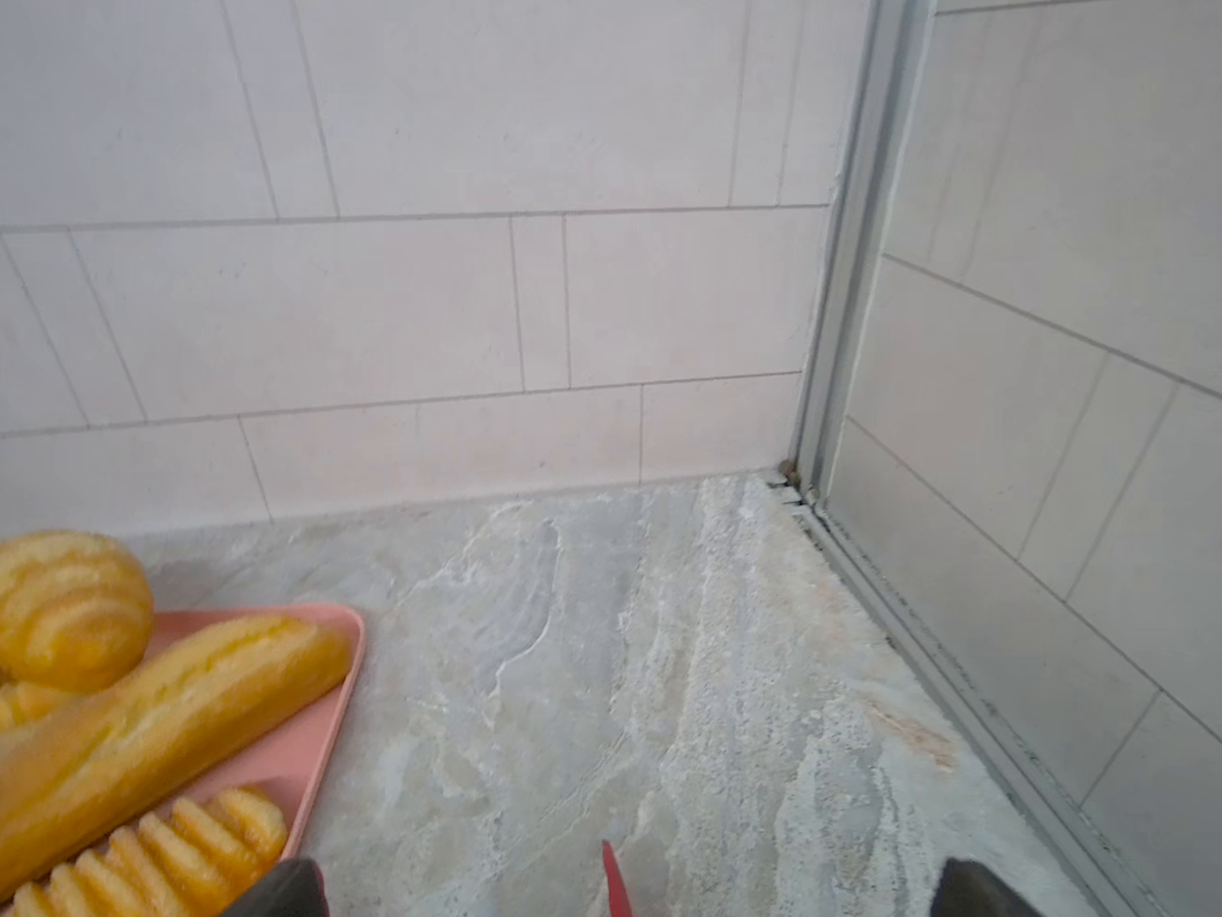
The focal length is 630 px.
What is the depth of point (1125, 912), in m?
0.262
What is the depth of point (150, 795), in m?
0.270
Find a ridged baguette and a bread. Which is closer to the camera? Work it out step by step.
Ridged baguette: pixel (32, 801), depth: about 24.8 cm
Bread: pixel (51, 598), depth: about 27.5 cm
Compare the depths: 24.8 < 27.5
Answer: ridged baguette
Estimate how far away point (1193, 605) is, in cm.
27.9
